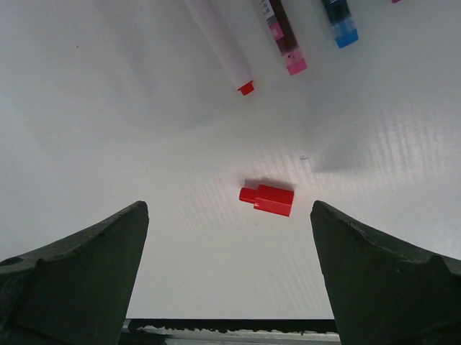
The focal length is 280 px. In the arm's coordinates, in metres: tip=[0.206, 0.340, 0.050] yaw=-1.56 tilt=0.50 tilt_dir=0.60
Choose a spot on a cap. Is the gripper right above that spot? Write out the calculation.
Cap: at (268, 200)
Going straight down, the gripper lands at: (246, 171)
Gap right in the picture ≈ 0.017 m
Gap up in the picture ≈ -0.012 m
Picture right, in the arm's axes = (cos(yaw), sin(yaw)) = (cos(-1.56), sin(-1.56)) = (0.011, -1.000)
Picture up, in the arm's axes = (-sin(yaw), cos(yaw)) = (1.000, 0.011)
Move = gap right × picture right + gap up × picture up = 0.017 × (0.011, -1.000) + (-0.012) × (1.000, 0.011) = (-0.012, -0.017) m
Target = tip + move = (0.206, 0.340) + (-0.012, -0.017) = (0.194, 0.323) m
Length of the move = √((-0.012)² + (-0.017)²) = 0.021 m
Lined up (within 0.02 m)? 0.021 ≥ 0.02, so no
